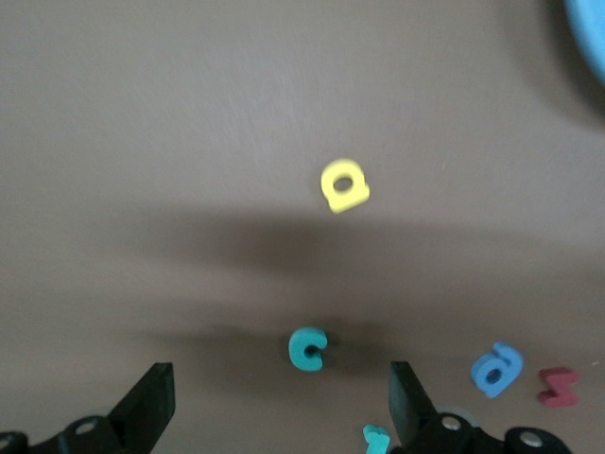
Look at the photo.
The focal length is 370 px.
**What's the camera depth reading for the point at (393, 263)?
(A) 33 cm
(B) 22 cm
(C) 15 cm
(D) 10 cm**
B

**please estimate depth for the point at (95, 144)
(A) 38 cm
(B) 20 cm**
B

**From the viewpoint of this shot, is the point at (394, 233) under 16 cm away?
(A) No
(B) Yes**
A

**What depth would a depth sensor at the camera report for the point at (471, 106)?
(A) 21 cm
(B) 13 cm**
A

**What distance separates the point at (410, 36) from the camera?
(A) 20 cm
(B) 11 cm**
A

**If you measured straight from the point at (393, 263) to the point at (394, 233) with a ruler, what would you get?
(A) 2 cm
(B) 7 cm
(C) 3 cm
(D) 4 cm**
A

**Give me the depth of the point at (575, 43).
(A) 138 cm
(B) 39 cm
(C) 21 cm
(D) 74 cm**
C

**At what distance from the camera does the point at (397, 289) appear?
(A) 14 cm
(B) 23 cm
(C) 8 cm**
B

